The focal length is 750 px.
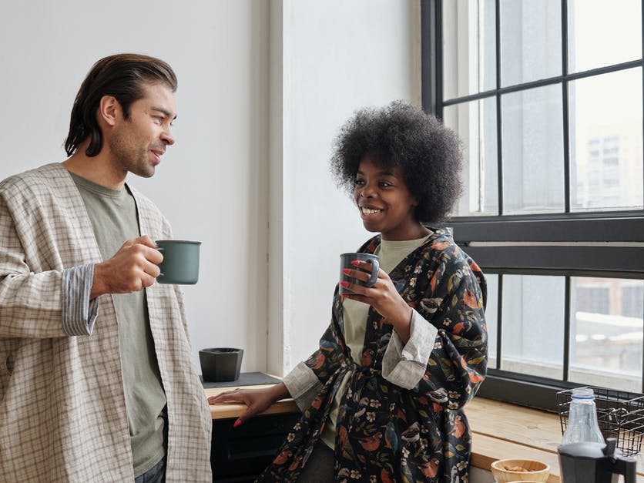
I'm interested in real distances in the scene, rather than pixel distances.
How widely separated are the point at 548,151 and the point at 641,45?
1.43 ft

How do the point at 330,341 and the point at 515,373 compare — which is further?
the point at 515,373

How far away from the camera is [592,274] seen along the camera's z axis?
2.22m

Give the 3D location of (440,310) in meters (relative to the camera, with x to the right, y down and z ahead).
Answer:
(0.28, 0.16, 1.74)

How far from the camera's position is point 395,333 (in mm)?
1674

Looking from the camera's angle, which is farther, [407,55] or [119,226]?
[407,55]

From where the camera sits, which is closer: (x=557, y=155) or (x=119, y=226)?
(x=119, y=226)

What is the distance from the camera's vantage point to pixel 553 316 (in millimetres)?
2401

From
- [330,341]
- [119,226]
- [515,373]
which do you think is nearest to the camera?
[119,226]

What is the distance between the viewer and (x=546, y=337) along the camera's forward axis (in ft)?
7.97

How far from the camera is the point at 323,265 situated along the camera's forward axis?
2.69 metres

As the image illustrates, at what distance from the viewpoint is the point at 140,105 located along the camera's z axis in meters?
1.75

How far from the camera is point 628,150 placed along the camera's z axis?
2160 mm

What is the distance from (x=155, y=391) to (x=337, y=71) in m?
1.46

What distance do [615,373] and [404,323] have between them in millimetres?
917

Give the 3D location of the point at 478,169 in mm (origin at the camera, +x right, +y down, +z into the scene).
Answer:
(572, -261, 2712)

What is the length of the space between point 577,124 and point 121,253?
4.96 feet

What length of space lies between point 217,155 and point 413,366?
1238 millimetres

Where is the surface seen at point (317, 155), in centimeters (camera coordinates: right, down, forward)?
(-1, -31, 269)

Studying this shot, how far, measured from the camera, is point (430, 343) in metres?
1.64

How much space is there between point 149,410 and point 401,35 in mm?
1827

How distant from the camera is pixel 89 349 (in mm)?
1637

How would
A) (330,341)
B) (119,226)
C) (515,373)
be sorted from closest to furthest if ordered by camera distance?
(119,226)
(330,341)
(515,373)
